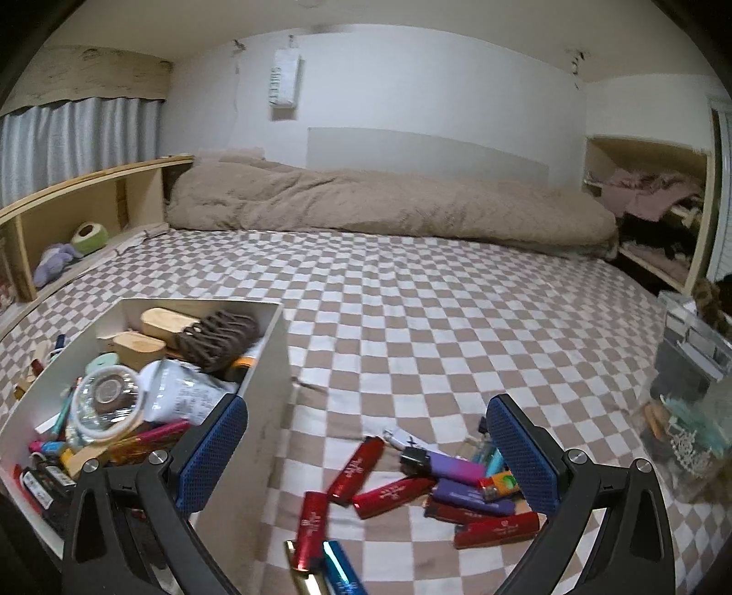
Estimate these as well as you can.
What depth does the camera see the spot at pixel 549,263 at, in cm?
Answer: 83.0 cm
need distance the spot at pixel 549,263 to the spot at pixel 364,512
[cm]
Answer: 95.9 cm
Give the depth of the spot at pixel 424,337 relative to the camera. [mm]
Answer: 454 mm
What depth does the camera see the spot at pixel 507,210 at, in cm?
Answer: 86.5 cm
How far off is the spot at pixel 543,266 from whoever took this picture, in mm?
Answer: 798 mm
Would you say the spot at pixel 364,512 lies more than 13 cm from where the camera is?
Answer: yes
